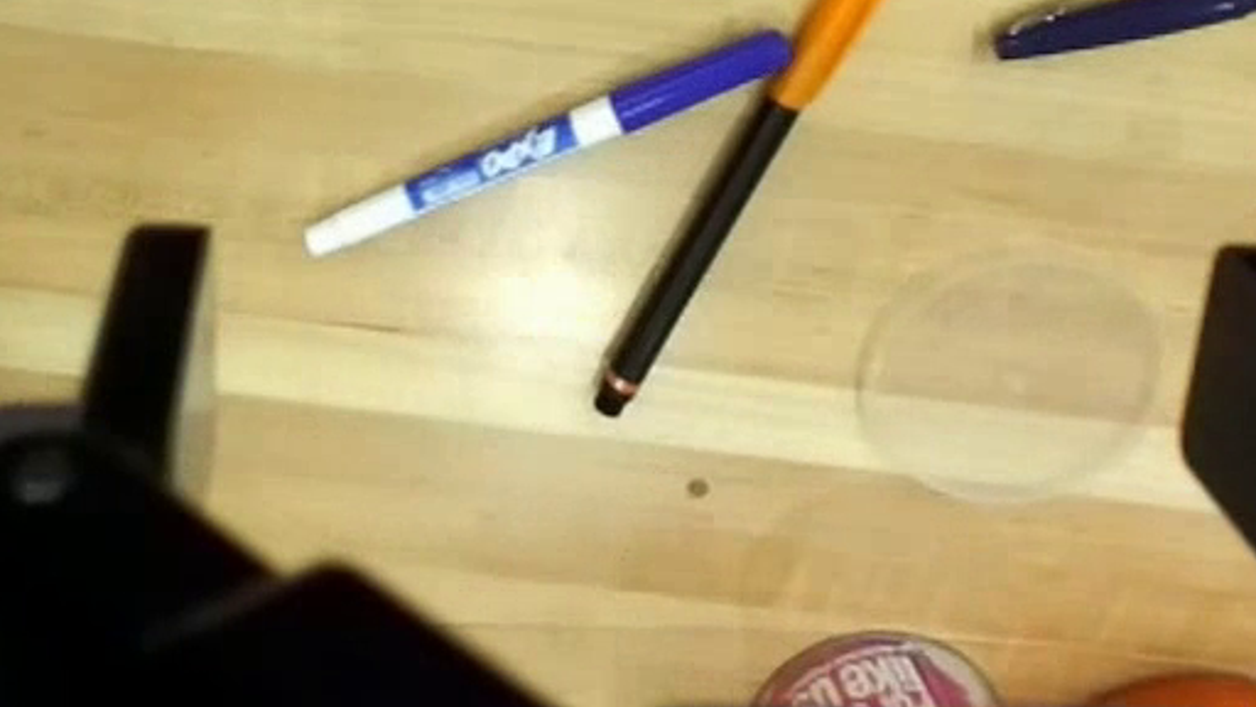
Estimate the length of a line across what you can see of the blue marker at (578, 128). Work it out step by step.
Real size ≈ 13.6 cm
Endpoints: (306, 239), (788, 43)
Size in pixels = √((788 − 306)² + (239 − 43)²) = 520 px
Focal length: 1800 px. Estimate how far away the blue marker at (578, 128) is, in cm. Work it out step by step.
Distance from the camera = focal length × real size ÷ size in pixels = 1800 × 13.6 ÷ 520 = 47.1 cm
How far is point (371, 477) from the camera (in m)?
0.518
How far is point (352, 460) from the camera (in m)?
0.516
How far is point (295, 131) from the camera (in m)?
0.474
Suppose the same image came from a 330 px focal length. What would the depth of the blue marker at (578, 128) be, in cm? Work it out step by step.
Distance from the camera = focal length × real size ÷ size in pixels = 330 × 13.6 ÷ 520 = 8.6 cm
